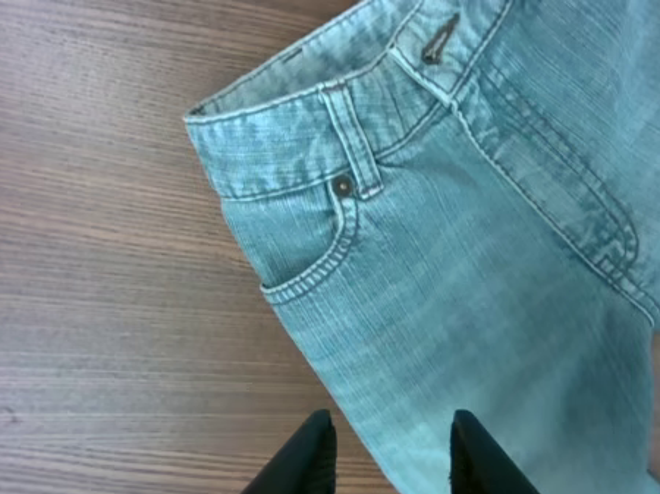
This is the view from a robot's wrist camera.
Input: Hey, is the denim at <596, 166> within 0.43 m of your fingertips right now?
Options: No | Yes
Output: Yes
